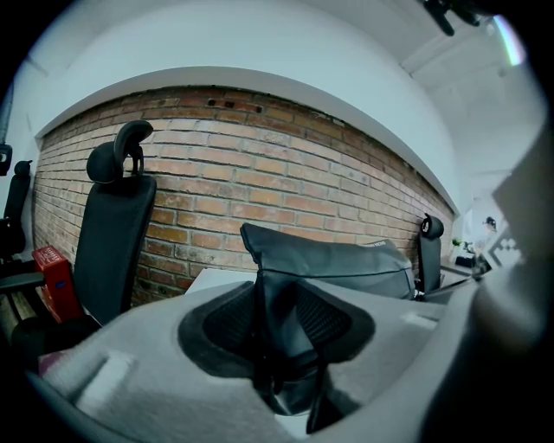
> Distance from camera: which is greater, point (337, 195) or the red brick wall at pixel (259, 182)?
point (337, 195)
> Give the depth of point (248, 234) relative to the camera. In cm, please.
11.9
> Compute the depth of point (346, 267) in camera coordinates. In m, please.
0.131
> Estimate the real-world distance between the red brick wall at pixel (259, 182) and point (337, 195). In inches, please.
12.7
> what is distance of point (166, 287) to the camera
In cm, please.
38.0
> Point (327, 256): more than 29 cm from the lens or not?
No
